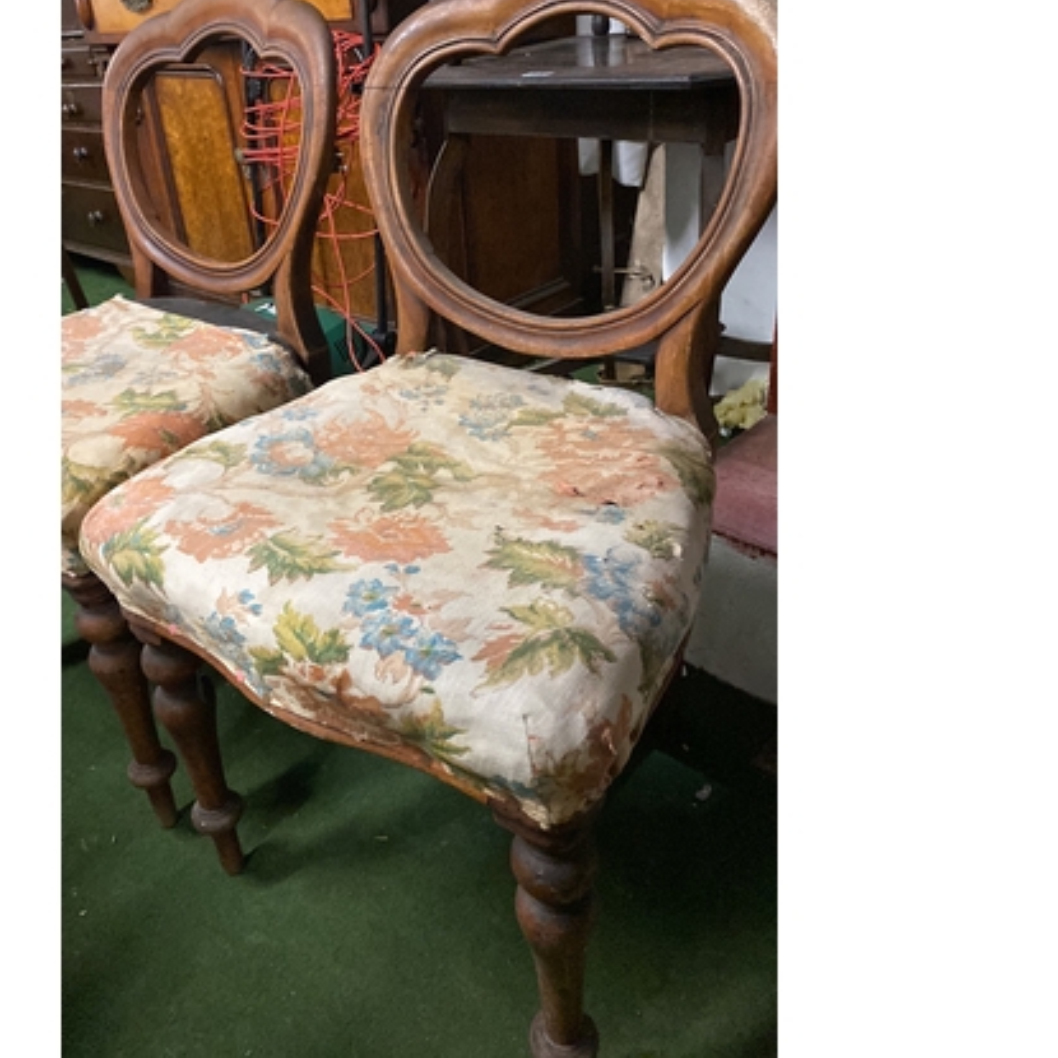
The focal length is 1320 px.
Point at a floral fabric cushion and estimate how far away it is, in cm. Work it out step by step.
Pixel: (432, 567)
Edges: (85, 526), (697, 597)
Span in pixels = sqrt((697 - 85)**2 + (597 - 526)**2) = 616 px
True span ~ 48.8 cm
Depth = focal length * true span / span in pixels = 1320 * 48.8 / 616 = 104.6 cm
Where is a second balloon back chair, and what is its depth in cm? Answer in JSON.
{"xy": [192, 302], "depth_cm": 148.9}
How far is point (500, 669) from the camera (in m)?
0.95
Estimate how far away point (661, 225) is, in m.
1.94
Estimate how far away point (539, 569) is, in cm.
100.9
